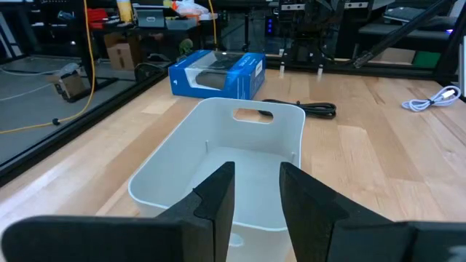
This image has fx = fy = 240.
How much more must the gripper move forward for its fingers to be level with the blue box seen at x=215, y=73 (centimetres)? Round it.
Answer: 43
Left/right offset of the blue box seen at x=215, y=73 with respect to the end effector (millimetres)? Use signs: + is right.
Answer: -54
